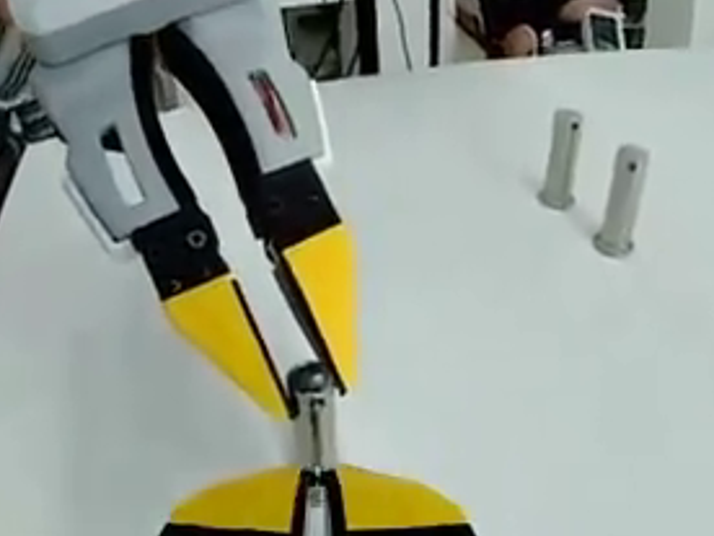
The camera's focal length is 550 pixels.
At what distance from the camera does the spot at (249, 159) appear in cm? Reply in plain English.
It's about 16.2 centimetres away.

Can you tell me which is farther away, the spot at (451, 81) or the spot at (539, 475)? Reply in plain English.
The spot at (451, 81) lies farther out.

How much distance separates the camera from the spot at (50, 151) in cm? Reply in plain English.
The camera is 47.8 centimetres from the spot at (50, 151).

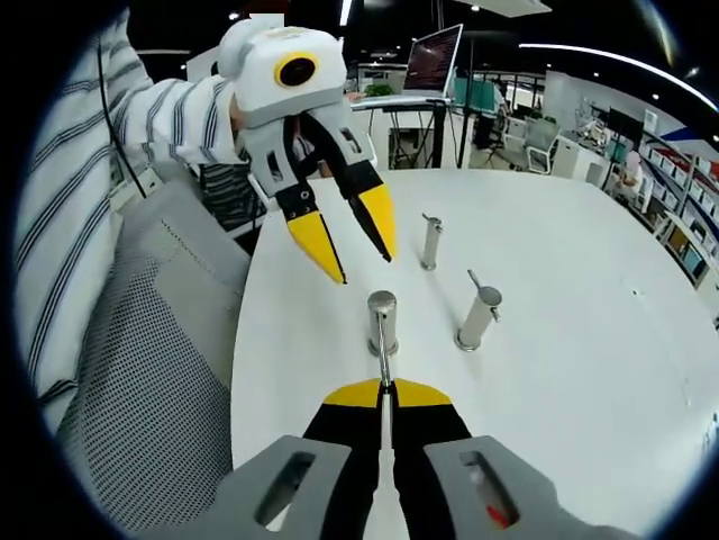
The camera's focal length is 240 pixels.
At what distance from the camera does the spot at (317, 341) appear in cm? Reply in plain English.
It's about 21.0 centimetres away.

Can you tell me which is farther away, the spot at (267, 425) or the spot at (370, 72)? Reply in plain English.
The spot at (370, 72) lies farther out.

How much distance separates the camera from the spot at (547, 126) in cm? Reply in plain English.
The camera is 166.8 centimetres from the spot at (547, 126).

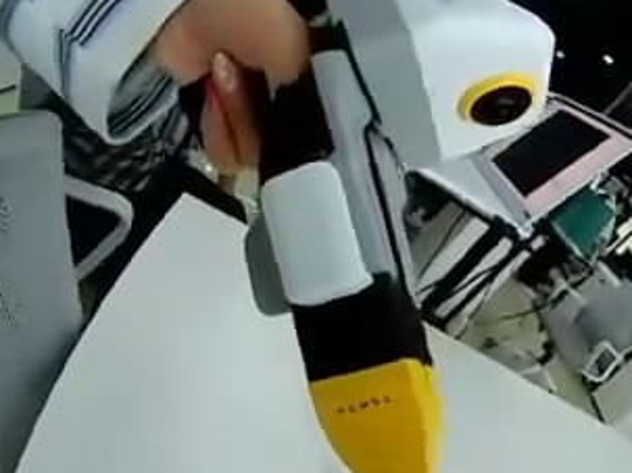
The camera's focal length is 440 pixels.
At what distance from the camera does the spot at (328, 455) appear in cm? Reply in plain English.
It's about 33.0 centimetres away.

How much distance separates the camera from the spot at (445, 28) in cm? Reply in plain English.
The camera is 11.5 centimetres from the spot at (445, 28).

